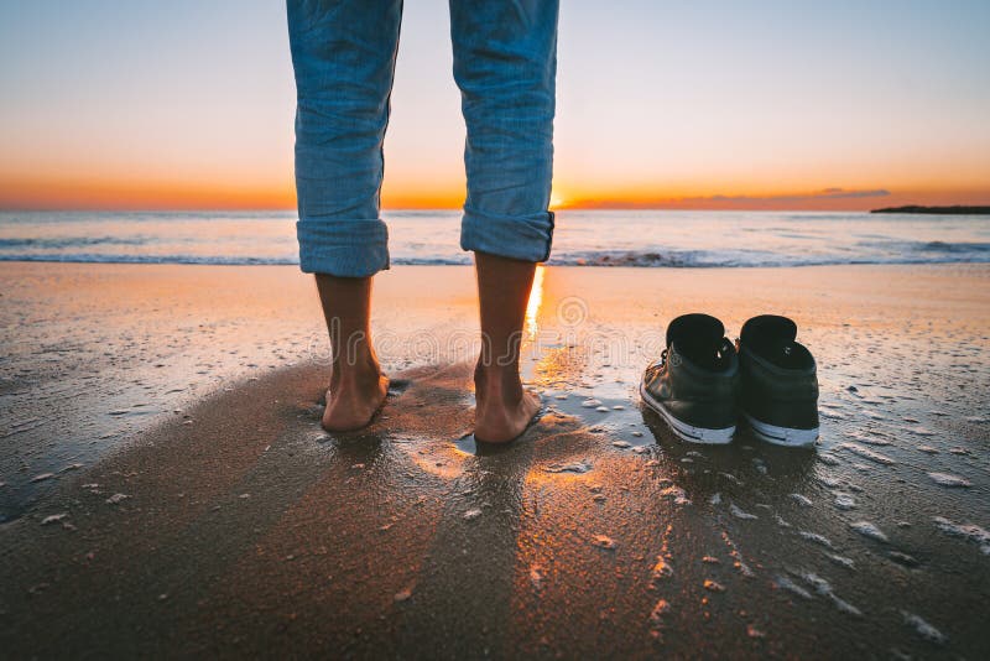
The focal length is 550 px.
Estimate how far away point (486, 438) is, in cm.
73.1
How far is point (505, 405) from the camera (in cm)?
75.6
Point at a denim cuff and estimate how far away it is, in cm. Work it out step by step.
Pixel: (509, 234)
Edge pixels: (460, 230), (552, 238)
Apparent span = √((552 − 460)² + (238 − 230)²) = 92 px
Actual span ≈ 11.5 cm
Depth = focal length × actual span / apparent span = 550 × 11.5 / 92 = 68.8 cm
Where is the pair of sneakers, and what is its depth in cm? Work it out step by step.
Pixel: (734, 381)
Edge pixels: (646, 369), (817, 393)
Apparent span = √((817 − 646)² + (393 − 369)²) = 173 px
Actual span ≈ 23.2 cm
Depth = focal length × actual span / apparent span = 550 × 23.2 / 173 = 73.8 cm
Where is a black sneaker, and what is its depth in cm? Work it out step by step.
Pixel: (777, 383)
Edge pixels: (762, 315), (792, 446)
Apparent span = √((792 − 762)² + (446 − 315)²) = 134 px
Actual span ≈ 17.8 cm
Depth = focal length × actual span / apparent span = 550 × 17.8 / 134 = 73.1 cm
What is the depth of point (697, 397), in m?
0.73
